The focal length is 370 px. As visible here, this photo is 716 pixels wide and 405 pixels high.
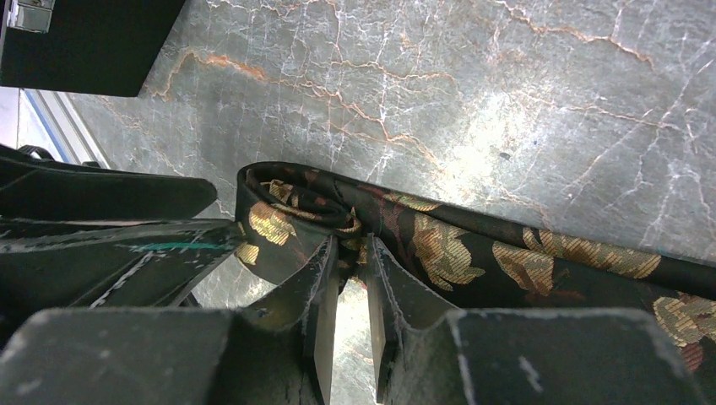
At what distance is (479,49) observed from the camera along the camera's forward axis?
12.3 cm

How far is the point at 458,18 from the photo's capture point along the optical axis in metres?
0.126

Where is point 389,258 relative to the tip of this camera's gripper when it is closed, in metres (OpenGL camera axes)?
(0.012, -0.001, 0.031)

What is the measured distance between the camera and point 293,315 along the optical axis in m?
0.073

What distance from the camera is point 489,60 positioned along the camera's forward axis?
12.2 cm

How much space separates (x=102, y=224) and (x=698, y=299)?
0.186 metres

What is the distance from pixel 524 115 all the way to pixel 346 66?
77 millimetres

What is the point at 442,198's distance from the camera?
13.9 centimetres

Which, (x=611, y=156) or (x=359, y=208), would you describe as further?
(x=359, y=208)

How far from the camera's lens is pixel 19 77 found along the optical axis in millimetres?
212

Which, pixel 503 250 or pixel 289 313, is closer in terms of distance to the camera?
pixel 289 313

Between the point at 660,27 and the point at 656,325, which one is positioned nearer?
the point at 656,325

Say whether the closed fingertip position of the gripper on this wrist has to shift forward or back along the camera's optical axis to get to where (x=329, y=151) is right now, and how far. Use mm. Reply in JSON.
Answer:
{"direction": "forward", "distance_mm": 19}

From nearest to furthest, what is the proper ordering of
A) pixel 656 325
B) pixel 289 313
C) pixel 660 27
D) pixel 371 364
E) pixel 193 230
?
pixel 656 325 → pixel 289 313 → pixel 660 27 → pixel 193 230 → pixel 371 364

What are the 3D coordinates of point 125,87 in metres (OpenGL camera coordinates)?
(-0.165, 0.083, -0.259)

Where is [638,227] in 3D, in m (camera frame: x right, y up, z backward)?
(0.081, -0.007, -0.104)

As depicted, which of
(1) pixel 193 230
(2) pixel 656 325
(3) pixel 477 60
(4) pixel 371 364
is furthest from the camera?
(4) pixel 371 364

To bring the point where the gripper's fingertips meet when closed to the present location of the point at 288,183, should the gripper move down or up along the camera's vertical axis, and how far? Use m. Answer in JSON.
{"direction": "up", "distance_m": 0.026}

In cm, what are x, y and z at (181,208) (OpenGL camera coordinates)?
(-9.5, -0.3, -19.8)

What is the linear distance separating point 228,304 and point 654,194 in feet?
0.742

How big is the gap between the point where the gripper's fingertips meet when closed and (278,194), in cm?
4.0

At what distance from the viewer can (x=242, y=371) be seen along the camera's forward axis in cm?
4.0

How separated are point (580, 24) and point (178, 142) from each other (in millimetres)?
234

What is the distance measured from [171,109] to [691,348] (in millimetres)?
279

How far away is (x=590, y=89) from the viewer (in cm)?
10.7

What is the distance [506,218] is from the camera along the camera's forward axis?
126mm

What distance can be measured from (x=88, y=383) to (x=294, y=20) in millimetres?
173
